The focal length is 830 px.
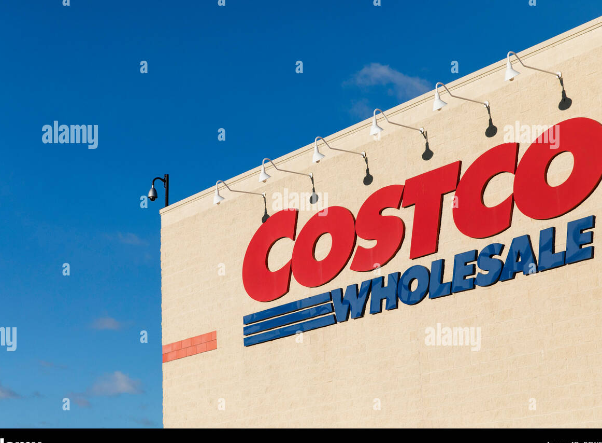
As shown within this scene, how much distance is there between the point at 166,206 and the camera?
102 feet

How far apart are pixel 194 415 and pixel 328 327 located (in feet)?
21.4

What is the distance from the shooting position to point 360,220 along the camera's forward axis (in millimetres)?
24065

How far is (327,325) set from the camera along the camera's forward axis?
24.3 m

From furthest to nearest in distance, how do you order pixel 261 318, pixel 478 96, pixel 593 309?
pixel 261 318
pixel 478 96
pixel 593 309

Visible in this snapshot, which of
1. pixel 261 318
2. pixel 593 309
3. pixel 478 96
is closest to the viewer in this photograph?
pixel 593 309

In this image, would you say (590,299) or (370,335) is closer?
(590,299)

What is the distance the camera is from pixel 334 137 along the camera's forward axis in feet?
83.1

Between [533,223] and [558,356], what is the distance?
321 centimetres

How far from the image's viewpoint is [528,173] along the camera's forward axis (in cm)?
2020

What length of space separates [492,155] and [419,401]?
659cm

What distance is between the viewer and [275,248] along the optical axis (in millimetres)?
26463

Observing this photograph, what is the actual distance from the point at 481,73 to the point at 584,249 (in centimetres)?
568

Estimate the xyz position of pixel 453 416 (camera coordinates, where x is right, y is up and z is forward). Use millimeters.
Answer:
(3802, -4861, 20600)

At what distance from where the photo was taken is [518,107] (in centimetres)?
2078

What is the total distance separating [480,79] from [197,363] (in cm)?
1339

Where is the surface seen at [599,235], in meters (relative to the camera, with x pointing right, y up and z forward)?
(6.67, -0.31, 18.52)

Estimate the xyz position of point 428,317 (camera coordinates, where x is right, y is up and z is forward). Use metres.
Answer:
(3.33, -2.52, 21.66)

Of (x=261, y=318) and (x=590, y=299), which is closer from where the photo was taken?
(x=590, y=299)

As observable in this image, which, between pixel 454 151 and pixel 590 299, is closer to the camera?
pixel 590 299

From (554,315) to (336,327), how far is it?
697 cm

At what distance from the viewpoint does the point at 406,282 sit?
22.4 m

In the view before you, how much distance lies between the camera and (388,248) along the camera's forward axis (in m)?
23.2
